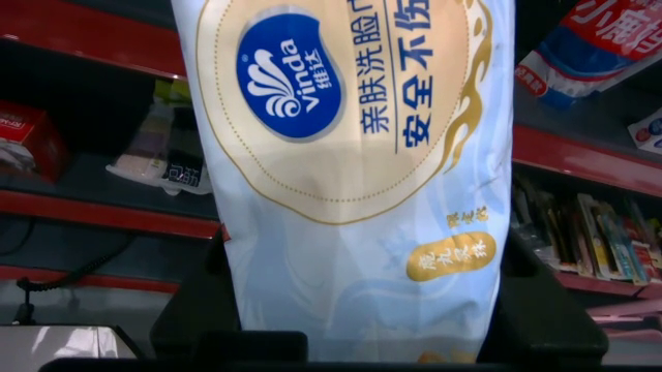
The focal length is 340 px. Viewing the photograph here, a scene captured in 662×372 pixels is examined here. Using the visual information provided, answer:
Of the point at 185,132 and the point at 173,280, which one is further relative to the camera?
the point at 173,280

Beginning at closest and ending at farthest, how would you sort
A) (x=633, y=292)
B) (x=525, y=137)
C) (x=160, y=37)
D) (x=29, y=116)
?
(x=160, y=37) < (x=525, y=137) < (x=29, y=116) < (x=633, y=292)

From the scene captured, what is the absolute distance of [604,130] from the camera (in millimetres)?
430

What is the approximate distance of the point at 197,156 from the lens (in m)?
0.637

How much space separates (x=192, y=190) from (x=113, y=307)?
595mm

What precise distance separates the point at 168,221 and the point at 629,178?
0.736 m

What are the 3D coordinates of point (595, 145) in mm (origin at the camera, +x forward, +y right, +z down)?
(411, 324, -50)

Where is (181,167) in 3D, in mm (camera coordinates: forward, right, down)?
(622, -269, -34)

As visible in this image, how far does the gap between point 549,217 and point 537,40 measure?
2.281ft

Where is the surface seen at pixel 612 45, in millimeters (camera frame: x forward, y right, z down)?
(351, 295, -146)

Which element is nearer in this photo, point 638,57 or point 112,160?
point 638,57

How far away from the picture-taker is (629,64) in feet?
1.218

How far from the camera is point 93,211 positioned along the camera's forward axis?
0.616 metres

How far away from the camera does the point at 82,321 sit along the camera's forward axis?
3.044ft

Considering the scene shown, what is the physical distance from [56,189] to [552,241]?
109.6 cm

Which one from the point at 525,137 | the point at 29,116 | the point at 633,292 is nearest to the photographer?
the point at 525,137

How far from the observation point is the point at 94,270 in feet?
3.014

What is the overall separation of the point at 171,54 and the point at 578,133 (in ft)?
1.497

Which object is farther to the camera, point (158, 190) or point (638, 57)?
point (158, 190)

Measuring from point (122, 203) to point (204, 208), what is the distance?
0.141m

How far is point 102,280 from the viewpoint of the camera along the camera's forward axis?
0.933 m

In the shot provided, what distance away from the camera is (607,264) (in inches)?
35.64

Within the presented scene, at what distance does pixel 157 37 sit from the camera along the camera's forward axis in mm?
286
